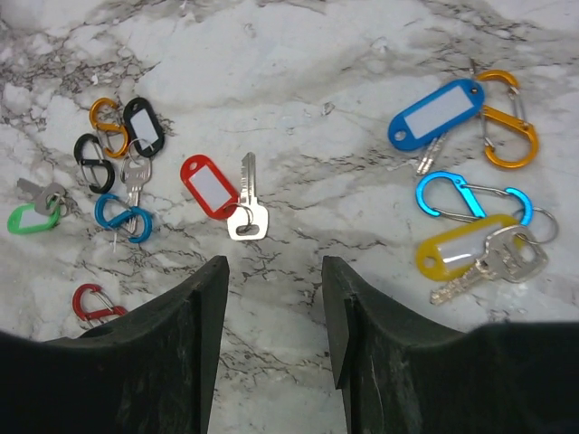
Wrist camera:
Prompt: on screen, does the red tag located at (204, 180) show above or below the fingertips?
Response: above

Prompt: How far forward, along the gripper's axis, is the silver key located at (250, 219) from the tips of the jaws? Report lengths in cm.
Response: 5.1

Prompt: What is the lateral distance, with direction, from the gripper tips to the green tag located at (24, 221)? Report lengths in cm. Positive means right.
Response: -19.0

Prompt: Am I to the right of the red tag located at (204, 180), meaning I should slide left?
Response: yes

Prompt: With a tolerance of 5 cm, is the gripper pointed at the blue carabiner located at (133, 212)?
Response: no

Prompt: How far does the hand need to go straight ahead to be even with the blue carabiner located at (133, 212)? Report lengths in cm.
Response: 6.8

